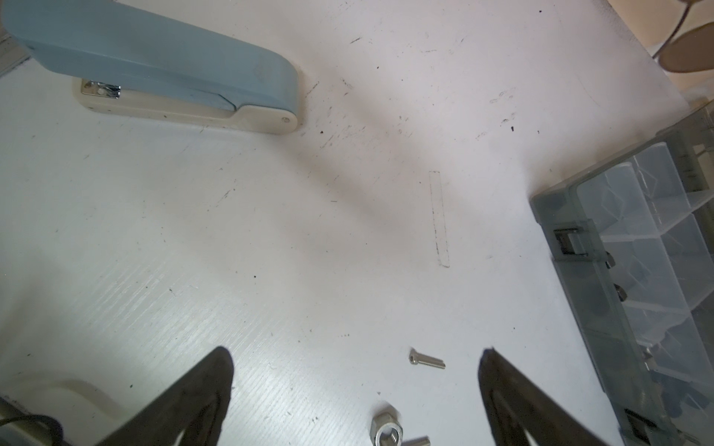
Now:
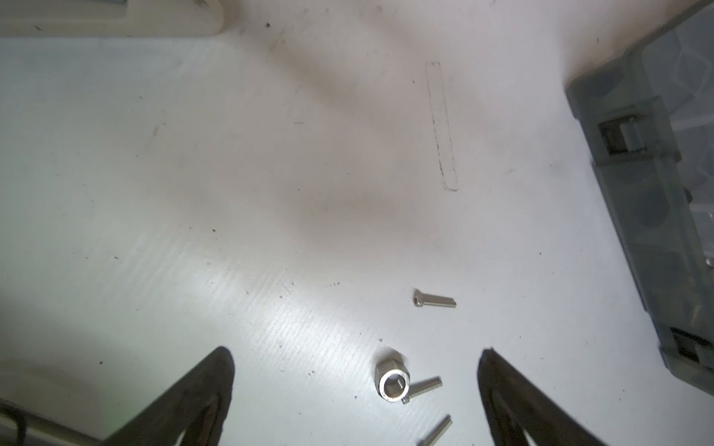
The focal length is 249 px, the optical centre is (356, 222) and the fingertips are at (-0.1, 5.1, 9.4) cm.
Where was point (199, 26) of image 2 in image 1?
[277, 129]
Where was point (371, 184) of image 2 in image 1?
[382, 254]
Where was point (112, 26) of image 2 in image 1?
[216, 121]
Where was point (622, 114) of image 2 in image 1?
[569, 226]
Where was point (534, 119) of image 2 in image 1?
[507, 220]
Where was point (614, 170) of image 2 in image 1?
[567, 266]
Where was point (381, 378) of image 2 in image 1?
[377, 430]
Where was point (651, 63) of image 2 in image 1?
[583, 196]
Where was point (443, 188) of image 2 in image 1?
[438, 264]
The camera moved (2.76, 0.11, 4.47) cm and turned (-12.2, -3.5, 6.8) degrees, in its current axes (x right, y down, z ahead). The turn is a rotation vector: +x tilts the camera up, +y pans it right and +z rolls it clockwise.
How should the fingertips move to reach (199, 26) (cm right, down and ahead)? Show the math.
Match in image 1: (277, 129)
Lens distortion: small
Without the rotation = (277, 129) rotated by (12.2, 3.5, -6.8) degrees = (271, 76)
Disparity in x = 271 - 199 = 72 px
Pixels from centre = 271 - 356 = -85 px
Depth = (focal length · move right - pixels from centre · move ahead) / disparity = (249 · 2.76 - (-85) · 4.47) / 72 = (687.24 - (-379.95)) / 72 = 1067.19 / 72 = 14.8 cm
Right of the camera ≈ -9.4 cm
Down from the camera ≈ -10.9 cm
From the fingertips = (right, down, depth) - fingertips = (-9.4, -10.9, 14.8) - (-0.1, 5.1, 9.4) = (-9.3, -16.0, 5.4) cm
Between the fingers? no
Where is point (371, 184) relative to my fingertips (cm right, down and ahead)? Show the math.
Match in image 1: (382, 254)
Lens distortion: small
Without the rotation = (382, 254) rotated by (12.2, 3.5, -6.8) degrees = (398, 197)
Disparity in x = 398 - 371 = 27 px
Pixels from centre = 398 - 356 = 42 px
Depth = (focal length · move right - pixels from centre · move ahead) / disparity = (249 · 2.76 - 42 · 4.47) / 27 = (687.24 - 187.74) / 27 = 499.5 / 27 = 18.5 cm
Right of the camera = (x - centre x) · depth / focal length = (371 - 356) · 18.5 / 249 = 1.1 cm
Down from the camera = (y - centre y) · depth / focal length = (184 - 222) · 18.5 / 249 = -2.8 cm
From the fingertips = (right, down, depth) - fingertips = (1.1, -2.8, 18.5) - (-0.1, 5.1, 9.4) = (1.2, -7.9, 9.1) cm
Between the fingers? no
